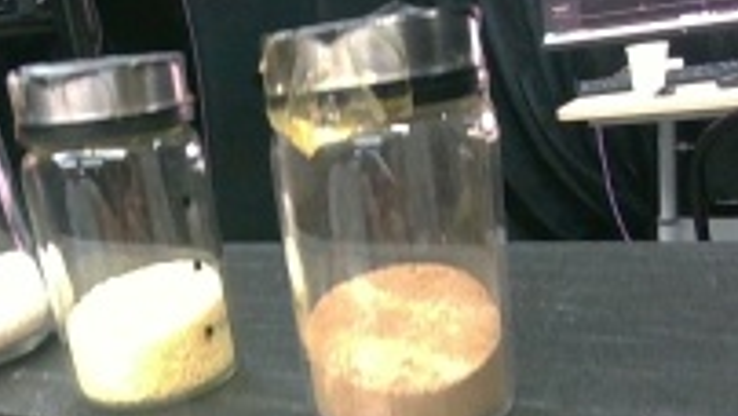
<question>how about the spot at <524, 140>, is it farther than 500 centimetres from the camera
Write 1 for yes and 0 for no.</question>
<answer>0</answer>
<question>Please tell me the depth of the spot at <685, 257> as seen from the camera.</question>
<answer>32.6 centimetres</answer>
<question>The spot at <524, 111> is how far from the camera?</question>
<answer>229.4 centimetres</answer>
<question>Work out whether the spot at <359, 231> or the spot at <633, 337> is the more distant one.</question>
<answer>the spot at <633, 337></answer>
<question>Guess how far the spot at <516, 198> is from the lens.</question>
<answer>236.4 centimetres</answer>
<question>How far is the spot at <111, 374> from me, looking through this camera?</question>
<answer>23.9 centimetres</answer>
